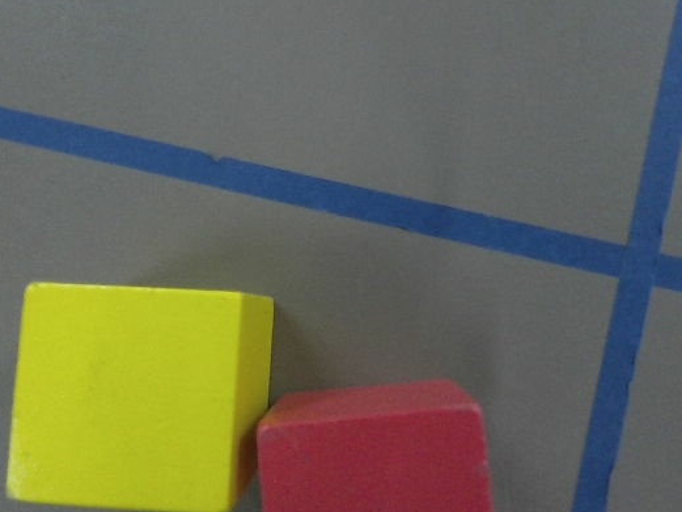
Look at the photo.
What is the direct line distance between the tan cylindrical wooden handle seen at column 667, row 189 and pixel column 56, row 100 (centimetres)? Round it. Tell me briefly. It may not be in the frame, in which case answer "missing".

missing

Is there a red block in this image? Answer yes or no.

Yes.

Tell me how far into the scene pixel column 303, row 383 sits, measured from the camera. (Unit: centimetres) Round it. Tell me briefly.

The z-distance from the camera to pixel column 303, row 383 is 18 centimeters.

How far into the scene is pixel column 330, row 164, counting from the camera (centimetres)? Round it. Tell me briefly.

Along the camera's viewing axis, pixel column 330, row 164 is 18 centimeters out.

